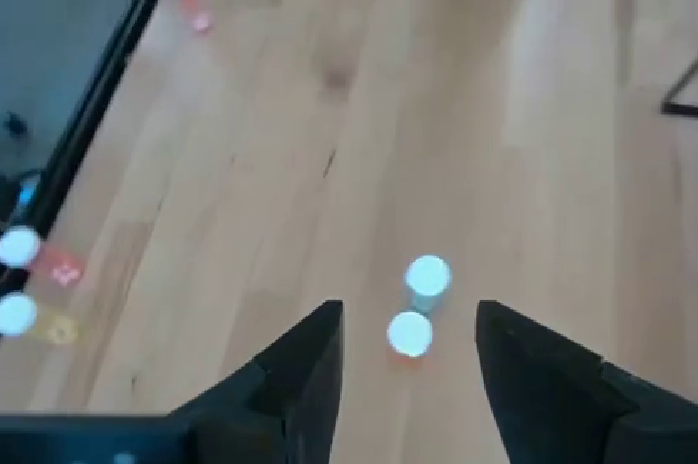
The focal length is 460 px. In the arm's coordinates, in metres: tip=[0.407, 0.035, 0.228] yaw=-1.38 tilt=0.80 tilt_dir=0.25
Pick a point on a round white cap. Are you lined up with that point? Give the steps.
Round white cap: at (16, 306)
Going straight down, the gripper lands at: (398, 420)
Gap right in the picture ≈ -0.256 m
Gap up in the picture ≈ 0.067 m
Picture right, in the arm's axes = (cos(yaw), sin(yaw)) = (cos(-1.38), sin(-1.38)) = (0.190, -0.982)
Picture up, in the arm's axes = (-sin(yaw), cos(yaw)) = (0.982, 0.190)
Move = gap right * picture right + gap up * picture up = -0.256 * (0.190, -0.982) + 0.067 * (0.982, 0.190) = (0.017, 0.264) m
Target = tip + move = (0.407, 0.035) + (0.017, 0.264) = (0.424, 0.299) m
Distance to move = sqrt(0.017^2 + 0.264^2) = 0.265 m
Lined up (within 0.02 m)? 0.265 >= 0.02, so no
